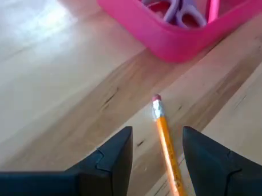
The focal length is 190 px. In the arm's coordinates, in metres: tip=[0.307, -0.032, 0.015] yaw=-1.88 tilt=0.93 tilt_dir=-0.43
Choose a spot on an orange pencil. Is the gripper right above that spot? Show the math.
Orange pencil: pixel (166, 145)
Where the gripper would land: (152, 150)
Offset right in the picture ≈ 0.010 m
Offset up in the picture ≈ 0.003 m
Picture right, in the arm's axes = (cos(yaw), sin(yaw)) = (cos(-1.88), sin(-1.88)) = (-0.304, -0.953)
Picture up, in the arm's axes = (-sin(yaw), cos(yaw)) = (0.953, -0.304)
Move = offset right · picture right + offset up · picture up = 0.010 · (-0.304, -0.953) + 0.003 · (0.953, -0.304) = (0.000, -0.010) m
Target = tip + move = (0.307, -0.032) + (0.000, -0.010) = (0.307, -0.042) m
Length of the move = √(0.000² + (-0.010)²) = 0.010 m
Lined up (within 0.02 m)? 0.010 < 0.02, so yes
